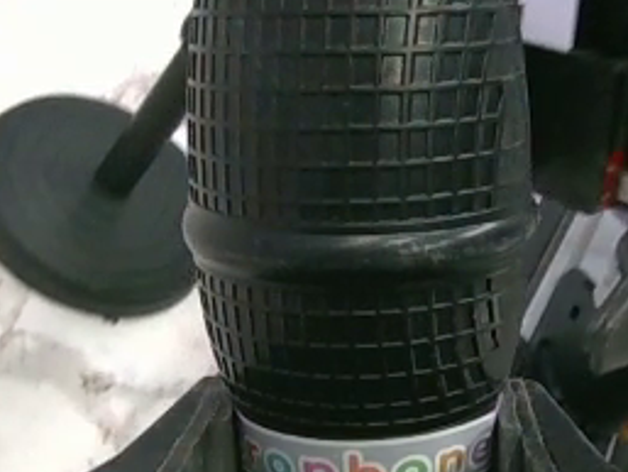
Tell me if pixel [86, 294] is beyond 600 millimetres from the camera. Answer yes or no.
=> No.
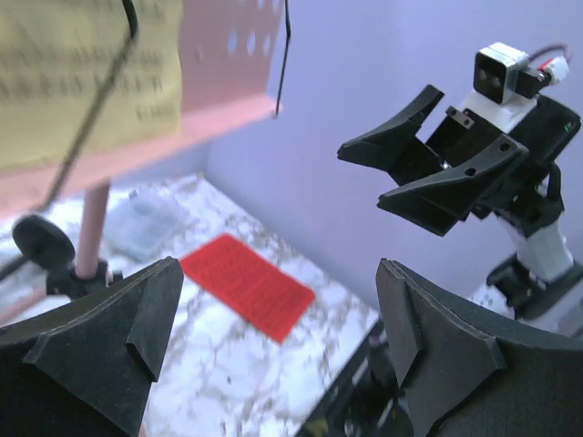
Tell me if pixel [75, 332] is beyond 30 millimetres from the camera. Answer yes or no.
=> Yes.
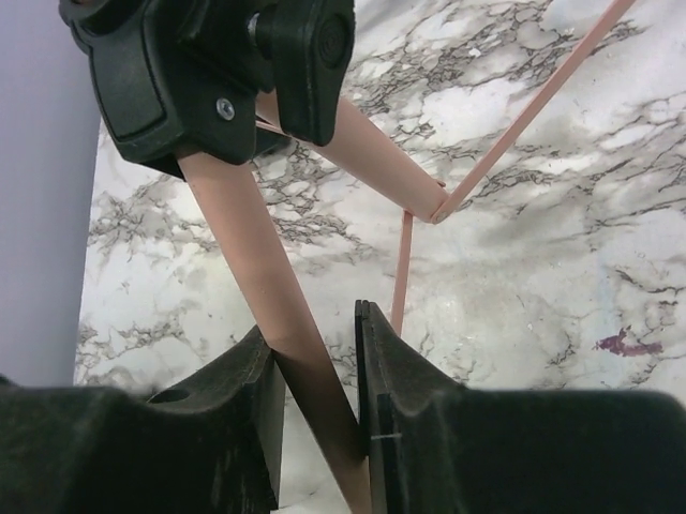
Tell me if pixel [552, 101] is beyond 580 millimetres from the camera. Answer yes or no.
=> No.
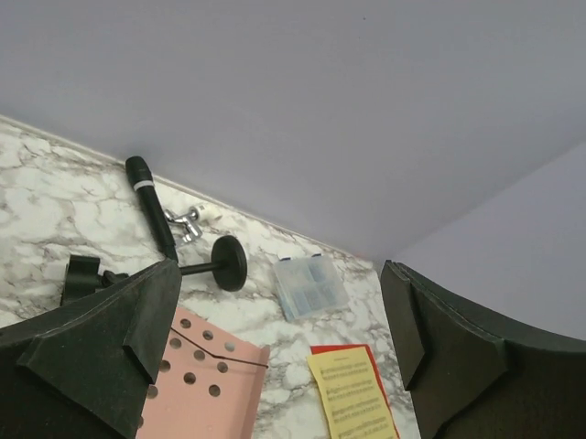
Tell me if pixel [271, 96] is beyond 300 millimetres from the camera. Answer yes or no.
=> Yes.
